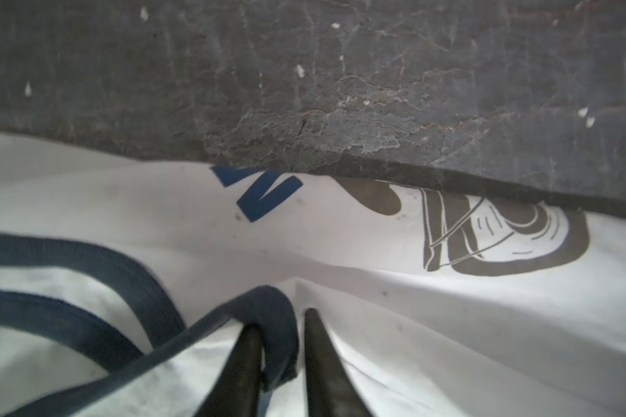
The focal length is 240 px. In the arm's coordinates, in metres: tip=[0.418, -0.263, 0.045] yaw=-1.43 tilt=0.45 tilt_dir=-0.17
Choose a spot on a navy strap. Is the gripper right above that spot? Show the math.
Navy strap: pixel (262, 307)
Going straight down, the gripper lands at: (282, 331)
Offset right in the picture ≈ -0.008 m
Offset up in the picture ≈ 0.011 m
Picture right, in the arm's axes = (cos(yaw), sin(yaw)) = (cos(-1.43), sin(-1.43)) = (0.140, -0.990)
Picture up, in the arm's axes = (-sin(yaw), cos(yaw)) = (0.990, 0.140)
Move = offset right × picture right + offset up × picture up = -0.008 × (0.140, -0.990) + 0.011 × (0.990, 0.140) = (0.010, 0.009) m
Target = tip + move = (0.418, -0.263) + (0.010, 0.009) = (0.428, -0.254) m
Length of the move = √(0.010² + 0.009²) = 0.013 m
Lined up (within 0.02 m)? 0.013 < 0.02, so yes
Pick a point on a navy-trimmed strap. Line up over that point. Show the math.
Navy-trimmed strap: pixel (44, 316)
Going straight down, the gripper lands at: (282, 331)
Offset right in the picture ≈ -0.098 m
Offset up in the picture ≈ 0.003 m
Picture right, in the arm's axes = (cos(yaw), sin(yaw)) = (cos(-1.43), sin(-1.43)) = (0.140, -0.990)
Picture up, in the arm's axes = (-sin(yaw), cos(yaw)) = (0.990, 0.140)
Move = offset right × picture right + offset up × picture up = -0.098 × (0.140, -0.990) + 0.003 × (0.990, 0.140) = (-0.011, 0.097) m
Target = tip + move = (0.418, -0.263) + (-0.011, 0.097) = (0.407, -0.166) m
Length of the move = √((-0.011)² + 0.097²) = 0.098 m
Lined up to begin with (within 0.02 m)? 0.098 ≥ 0.02, so no
